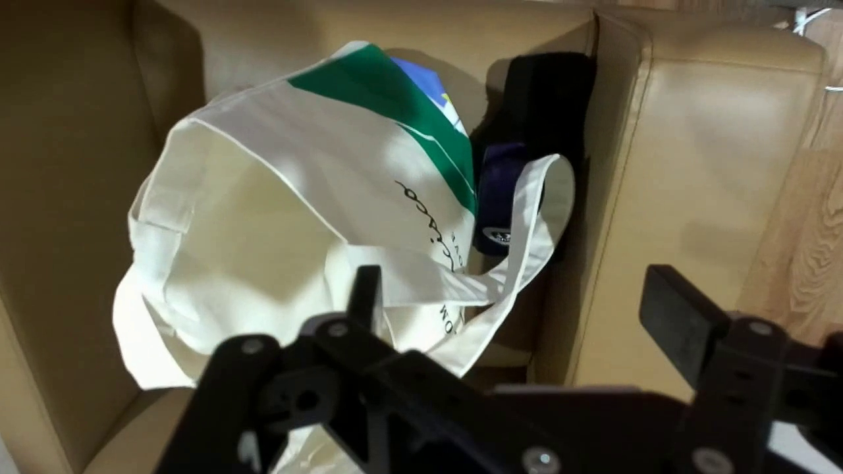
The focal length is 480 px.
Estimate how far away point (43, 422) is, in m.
0.58
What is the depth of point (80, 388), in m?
0.61
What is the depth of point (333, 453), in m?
0.38
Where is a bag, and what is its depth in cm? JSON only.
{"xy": [308, 185], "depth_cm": 25.2}
